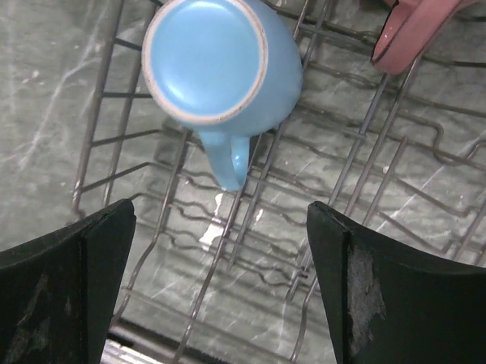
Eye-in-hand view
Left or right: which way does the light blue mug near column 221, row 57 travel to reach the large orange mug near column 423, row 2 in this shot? right
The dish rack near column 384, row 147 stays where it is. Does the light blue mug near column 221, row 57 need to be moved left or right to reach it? right
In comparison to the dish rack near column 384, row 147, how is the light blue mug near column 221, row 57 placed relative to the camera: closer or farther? closer
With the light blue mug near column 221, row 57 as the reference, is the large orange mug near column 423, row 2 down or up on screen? up
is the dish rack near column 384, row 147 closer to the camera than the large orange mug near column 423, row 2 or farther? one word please farther
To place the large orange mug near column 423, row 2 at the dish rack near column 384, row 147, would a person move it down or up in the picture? down
